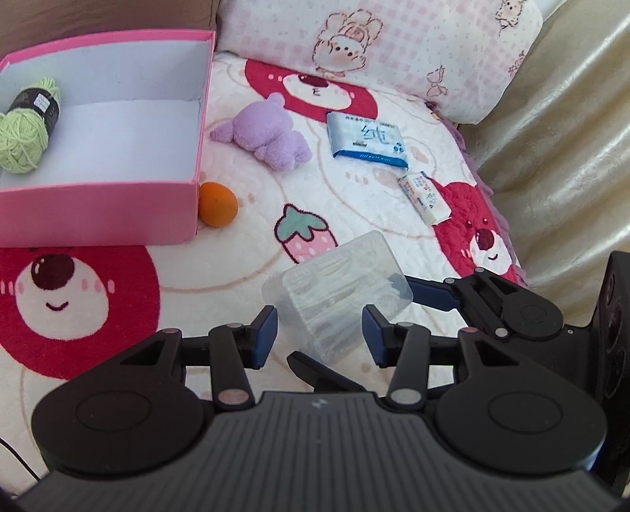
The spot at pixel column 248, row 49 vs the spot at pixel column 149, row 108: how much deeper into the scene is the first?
72mm behind.
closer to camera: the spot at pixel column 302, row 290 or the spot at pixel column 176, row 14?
The spot at pixel column 302, row 290.
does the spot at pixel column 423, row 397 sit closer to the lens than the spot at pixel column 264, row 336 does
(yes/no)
Yes.
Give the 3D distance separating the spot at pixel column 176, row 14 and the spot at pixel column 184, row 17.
The distance is about 13mm.
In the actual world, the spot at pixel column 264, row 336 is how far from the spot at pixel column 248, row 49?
Roughly 427mm in a straight line.
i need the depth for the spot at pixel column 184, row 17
Close to 268mm.
